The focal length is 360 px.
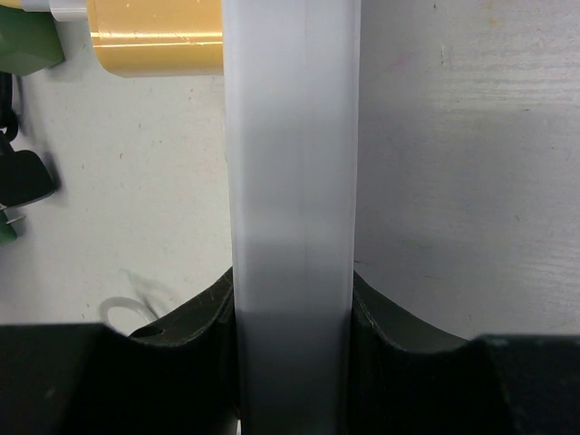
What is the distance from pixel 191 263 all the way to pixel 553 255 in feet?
0.577

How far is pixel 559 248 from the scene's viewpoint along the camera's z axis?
0.120 metres

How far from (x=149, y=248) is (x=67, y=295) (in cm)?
12.5

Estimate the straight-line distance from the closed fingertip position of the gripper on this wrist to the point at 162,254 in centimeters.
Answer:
11.0

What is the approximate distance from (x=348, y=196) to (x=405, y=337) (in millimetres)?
33

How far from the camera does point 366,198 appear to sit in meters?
0.150

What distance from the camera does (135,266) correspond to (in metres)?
0.239

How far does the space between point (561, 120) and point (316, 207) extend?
91 millimetres

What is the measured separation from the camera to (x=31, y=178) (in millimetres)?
252

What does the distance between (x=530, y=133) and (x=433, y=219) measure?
0.043m

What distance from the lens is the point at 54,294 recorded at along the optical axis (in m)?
0.304

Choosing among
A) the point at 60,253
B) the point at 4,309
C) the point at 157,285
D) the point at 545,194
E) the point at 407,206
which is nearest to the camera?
the point at 545,194

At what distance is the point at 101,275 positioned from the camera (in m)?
0.263

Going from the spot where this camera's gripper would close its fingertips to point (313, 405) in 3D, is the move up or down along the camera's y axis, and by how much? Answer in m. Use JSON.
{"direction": "down", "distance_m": 0.030}

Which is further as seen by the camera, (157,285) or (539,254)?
(157,285)

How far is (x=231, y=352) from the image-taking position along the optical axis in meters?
0.091

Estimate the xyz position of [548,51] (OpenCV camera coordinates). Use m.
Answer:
(0.079, -0.054, 0.111)

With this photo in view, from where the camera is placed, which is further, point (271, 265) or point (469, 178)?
point (469, 178)

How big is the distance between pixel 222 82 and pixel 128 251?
0.134 meters

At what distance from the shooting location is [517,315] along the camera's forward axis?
131 mm

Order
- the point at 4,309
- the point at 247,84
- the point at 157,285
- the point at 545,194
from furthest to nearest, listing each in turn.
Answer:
1. the point at 4,309
2. the point at 157,285
3. the point at 545,194
4. the point at 247,84

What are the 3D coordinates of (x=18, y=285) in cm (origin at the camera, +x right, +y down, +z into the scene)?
(-26.6, 5.9, 33.6)

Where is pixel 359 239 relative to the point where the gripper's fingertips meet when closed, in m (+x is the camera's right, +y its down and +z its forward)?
(0.028, -0.011, 0.006)

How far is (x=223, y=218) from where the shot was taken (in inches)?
7.54

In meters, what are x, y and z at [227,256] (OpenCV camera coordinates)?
(-0.038, 0.018, 0.196)

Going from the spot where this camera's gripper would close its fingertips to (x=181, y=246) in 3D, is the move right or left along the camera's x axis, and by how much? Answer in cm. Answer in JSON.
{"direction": "left", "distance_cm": 6.8}
